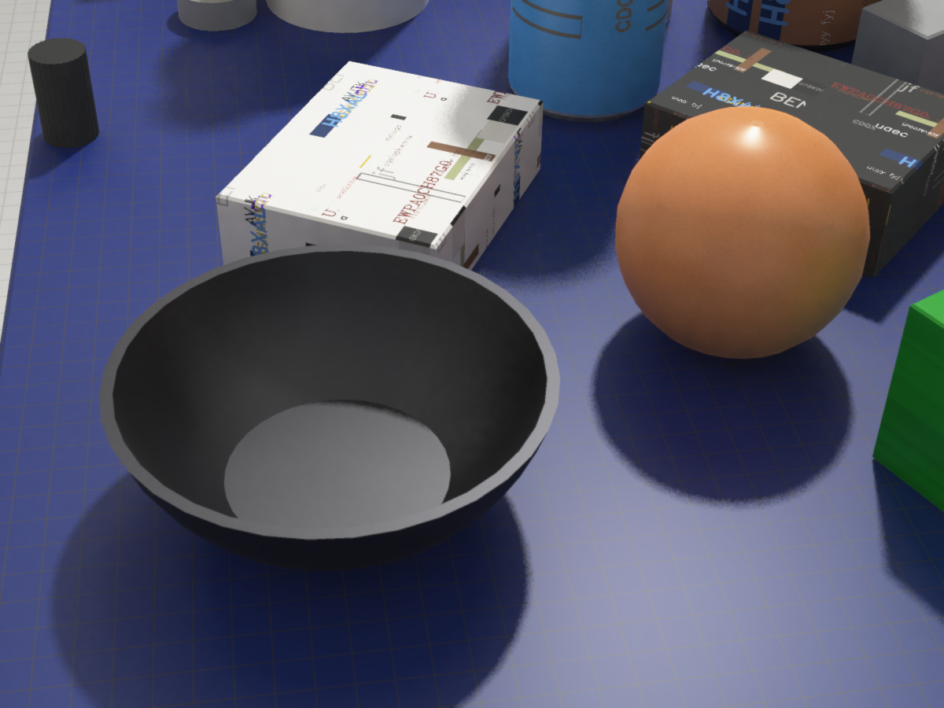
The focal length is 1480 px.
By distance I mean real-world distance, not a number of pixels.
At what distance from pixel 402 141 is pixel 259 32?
0.453 feet

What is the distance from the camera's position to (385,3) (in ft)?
1.816

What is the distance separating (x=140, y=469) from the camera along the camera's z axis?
31.9 cm

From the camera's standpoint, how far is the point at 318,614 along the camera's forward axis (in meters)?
0.334

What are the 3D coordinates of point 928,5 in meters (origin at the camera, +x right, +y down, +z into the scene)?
(0.159, -0.121, 0.515)

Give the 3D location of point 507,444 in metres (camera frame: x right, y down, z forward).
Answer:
(0.009, 0.022, 0.353)

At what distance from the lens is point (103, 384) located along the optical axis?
13.40 inches

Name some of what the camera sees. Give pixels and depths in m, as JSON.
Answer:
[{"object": "ball", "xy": [742, 232], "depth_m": 0.363}, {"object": "cap", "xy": [64, 92], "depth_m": 0.476}]

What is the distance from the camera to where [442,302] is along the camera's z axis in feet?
1.250

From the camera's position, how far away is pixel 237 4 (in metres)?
0.552

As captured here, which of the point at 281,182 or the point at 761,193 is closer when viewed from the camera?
the point at 761,193

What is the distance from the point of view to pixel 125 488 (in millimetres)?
365

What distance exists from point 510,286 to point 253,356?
0.087 meters

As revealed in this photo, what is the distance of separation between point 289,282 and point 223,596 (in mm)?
88

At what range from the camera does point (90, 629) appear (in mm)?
330

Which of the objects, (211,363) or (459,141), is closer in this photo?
(211,363)

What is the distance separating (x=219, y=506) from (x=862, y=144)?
21.8 centimetres

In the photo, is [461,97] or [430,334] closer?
[430,334]
